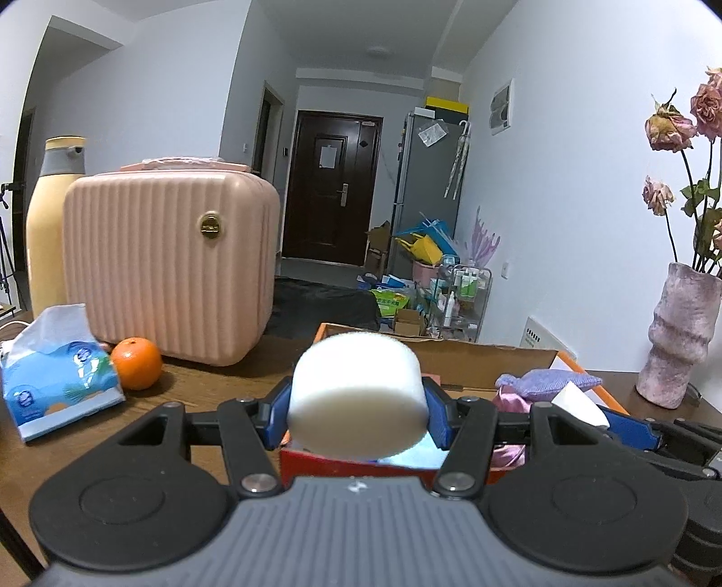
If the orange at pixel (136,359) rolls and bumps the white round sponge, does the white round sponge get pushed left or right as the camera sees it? right
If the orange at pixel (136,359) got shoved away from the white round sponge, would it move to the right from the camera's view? no
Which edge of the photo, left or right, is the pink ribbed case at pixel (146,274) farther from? right
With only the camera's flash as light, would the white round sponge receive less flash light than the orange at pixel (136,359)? no
